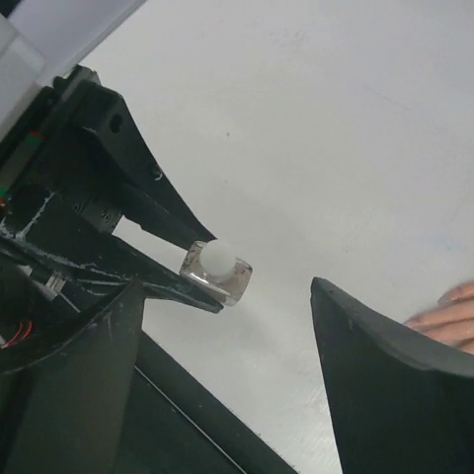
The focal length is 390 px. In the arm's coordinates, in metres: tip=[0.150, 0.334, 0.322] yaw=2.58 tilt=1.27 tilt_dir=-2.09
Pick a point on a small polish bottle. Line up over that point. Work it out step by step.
Small polish bottle: at (212, 267)
Where the gripper would land: (263, 358)
Offset right in the picture ~ -0.012 m
Offset up in the picture ~ 0.021 m
Picture right, in the arm's axes = (cos(yaw), sin(yaw)) = (cos(2.58), sin(2.58)) = (-0.846, 0.533)
Picture up, in the arm's axes = (-sin(yaw), cos(yaw)) = (-0.533, -0.846)
Move = offset right * picture right + offset up * picture up = -0.012 * (-0.846, 0.533) + 0.021 * (-0.533, -0.846) = (-0.001, -0.024) m
New position = tip + move = (0.150, 0.334) + (-0.001, -0.024) = (0.149, 0.310) m
Distance to move = sqrt((-0.001)**2 + (-0.024)**2) = 0.024 m
Lined up already (within 0.02 m)? 0.024 >= 0.02, so no
